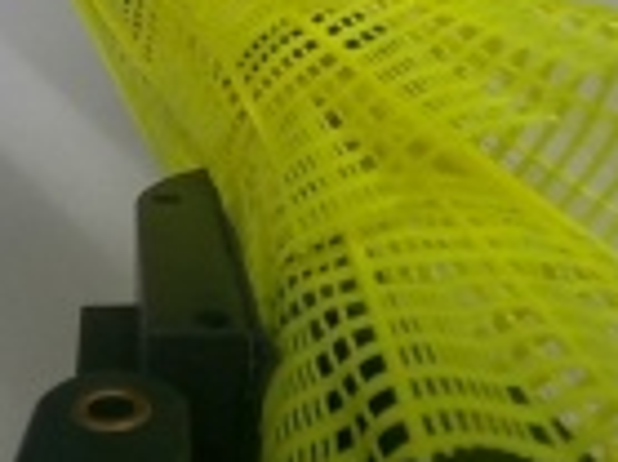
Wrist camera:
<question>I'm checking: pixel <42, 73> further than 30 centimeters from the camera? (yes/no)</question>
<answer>no</answer>
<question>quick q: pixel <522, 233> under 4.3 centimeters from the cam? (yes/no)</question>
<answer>no</answer>
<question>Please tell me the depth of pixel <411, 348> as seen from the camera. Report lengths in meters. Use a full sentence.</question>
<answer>Pixel <411, 348> is at a depth of 0.077 meters.</answer>
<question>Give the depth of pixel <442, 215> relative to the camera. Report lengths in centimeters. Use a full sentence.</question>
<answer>Pixel <442, 215> has a depth from the camera of 8.7 centimeters.</answer>
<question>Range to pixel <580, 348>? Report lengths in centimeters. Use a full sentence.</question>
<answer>In camera coordinates, pixel <580, 348> has a depth of 7.9 centimeters.</answer>
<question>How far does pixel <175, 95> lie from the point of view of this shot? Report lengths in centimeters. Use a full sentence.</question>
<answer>The z-distance from the camera to pixel <175, 95> is 10.3 centimeters.</answer>
